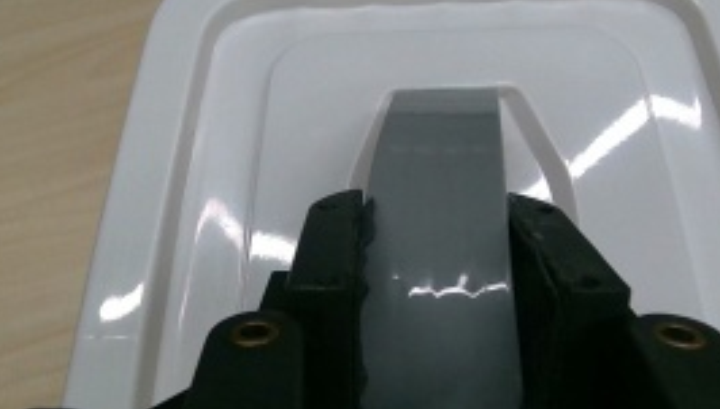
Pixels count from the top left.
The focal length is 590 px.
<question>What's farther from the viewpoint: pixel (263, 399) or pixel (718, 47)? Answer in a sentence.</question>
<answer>Pixel (718, 47) is deeper.</answer>
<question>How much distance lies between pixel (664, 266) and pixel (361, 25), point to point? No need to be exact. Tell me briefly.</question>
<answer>0.13 metres or so.</answer>
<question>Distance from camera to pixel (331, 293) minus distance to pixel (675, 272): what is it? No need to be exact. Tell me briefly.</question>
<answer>About -0.09 metres.</answer>
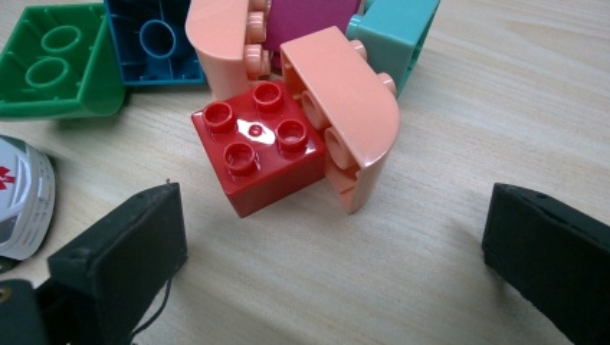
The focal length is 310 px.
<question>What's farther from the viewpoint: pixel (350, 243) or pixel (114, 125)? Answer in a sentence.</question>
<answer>Pixel (114, 125) is deeper.</answer>
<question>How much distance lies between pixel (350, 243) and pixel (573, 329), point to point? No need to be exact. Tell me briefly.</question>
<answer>0.05 metres or so.</answer>
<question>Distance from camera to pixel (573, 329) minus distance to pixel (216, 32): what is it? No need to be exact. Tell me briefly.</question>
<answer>About -0.03 metres.</answer>
